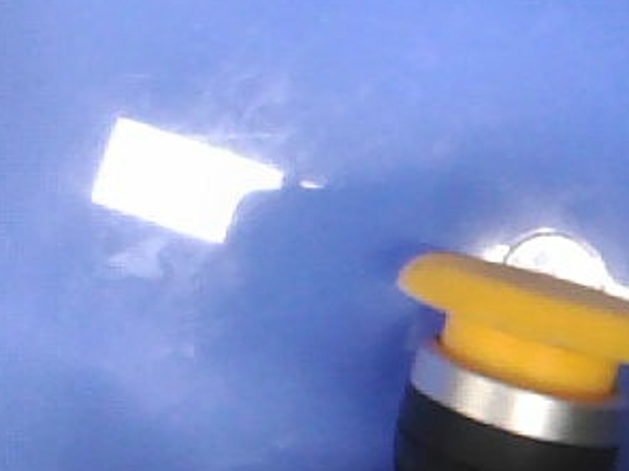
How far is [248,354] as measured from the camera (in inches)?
6.30

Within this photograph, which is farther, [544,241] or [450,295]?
[544,241]

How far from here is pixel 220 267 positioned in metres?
0.160

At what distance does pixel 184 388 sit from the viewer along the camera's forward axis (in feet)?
0.526

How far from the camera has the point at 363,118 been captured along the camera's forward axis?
16.0 centimetres

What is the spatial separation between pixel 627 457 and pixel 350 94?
6.9cm

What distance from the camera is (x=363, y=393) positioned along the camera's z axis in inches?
6.25

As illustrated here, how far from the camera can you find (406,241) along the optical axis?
159mm

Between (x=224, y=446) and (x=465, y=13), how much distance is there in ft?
0.248

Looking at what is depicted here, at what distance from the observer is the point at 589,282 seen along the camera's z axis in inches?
6.17

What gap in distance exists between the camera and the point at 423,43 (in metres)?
0.159

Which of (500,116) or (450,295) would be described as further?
(500,116)

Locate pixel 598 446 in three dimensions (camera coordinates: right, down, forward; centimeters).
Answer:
(3.5, 2.6, 13.0)

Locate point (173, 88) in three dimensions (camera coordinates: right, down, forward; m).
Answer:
(-0.022, -0.023, 0.161)

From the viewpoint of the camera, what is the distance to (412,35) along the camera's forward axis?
159 millimetres

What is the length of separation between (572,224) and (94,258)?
73 millimetres

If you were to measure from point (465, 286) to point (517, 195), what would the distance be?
0.109 feet

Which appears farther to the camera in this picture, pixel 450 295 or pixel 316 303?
pixel 316 303

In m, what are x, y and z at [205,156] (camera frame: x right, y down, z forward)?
(-0.017, -0.012, 0.161)

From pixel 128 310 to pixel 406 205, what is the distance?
45 mm
